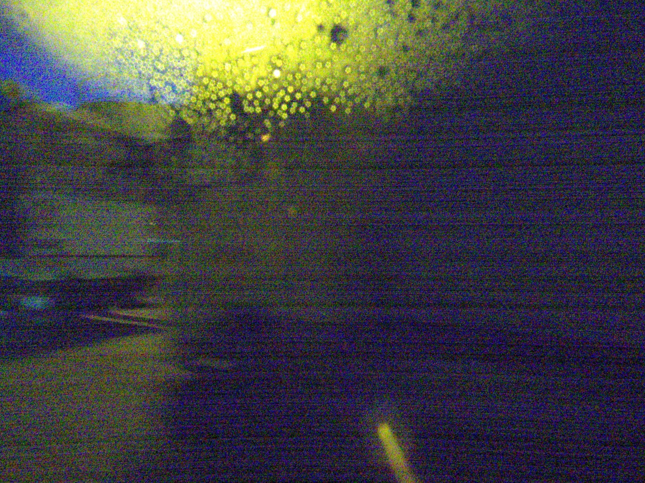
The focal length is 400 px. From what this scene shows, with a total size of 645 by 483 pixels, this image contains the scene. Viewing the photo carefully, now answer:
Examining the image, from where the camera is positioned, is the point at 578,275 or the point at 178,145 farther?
the point at 178,145

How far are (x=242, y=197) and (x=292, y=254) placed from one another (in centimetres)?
81

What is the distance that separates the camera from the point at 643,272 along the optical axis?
2.21 meters

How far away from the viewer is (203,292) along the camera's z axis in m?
4.18

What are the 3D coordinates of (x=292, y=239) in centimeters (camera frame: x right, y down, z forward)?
(-28, -2, 362)

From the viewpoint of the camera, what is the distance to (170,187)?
4.56 metres

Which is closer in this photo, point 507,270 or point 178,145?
point 507,270

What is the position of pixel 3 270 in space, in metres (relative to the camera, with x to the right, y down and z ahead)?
(-5.25, 0.46, 6.36)

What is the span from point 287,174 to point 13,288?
7.33 metres

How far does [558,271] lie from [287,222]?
2153 millimetres

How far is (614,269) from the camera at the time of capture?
229 cm

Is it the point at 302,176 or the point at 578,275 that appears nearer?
the point at 578,275

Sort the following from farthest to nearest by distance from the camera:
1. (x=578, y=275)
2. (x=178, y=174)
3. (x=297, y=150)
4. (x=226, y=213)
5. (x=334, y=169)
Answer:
1. (x=178, y=174)
2. (x=226, y=213)
3. (x=297, y=150)
4. (x=334, y=169)
5. (x=578, y=275)

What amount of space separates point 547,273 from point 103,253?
7.07 m

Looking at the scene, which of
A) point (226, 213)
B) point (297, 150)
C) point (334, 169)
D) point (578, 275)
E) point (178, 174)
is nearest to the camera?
point (578, 275)

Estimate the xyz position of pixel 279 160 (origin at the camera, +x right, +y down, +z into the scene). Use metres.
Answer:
(-0.40, -0.73, 3.70)

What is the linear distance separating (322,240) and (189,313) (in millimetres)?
1839

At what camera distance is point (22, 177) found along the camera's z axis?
20.4 feet

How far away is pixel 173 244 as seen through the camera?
450 cm

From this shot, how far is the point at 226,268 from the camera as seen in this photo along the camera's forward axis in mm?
4033

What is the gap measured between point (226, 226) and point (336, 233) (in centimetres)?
129

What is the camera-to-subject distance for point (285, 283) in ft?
12.1

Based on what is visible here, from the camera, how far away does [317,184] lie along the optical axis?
11.4 ft
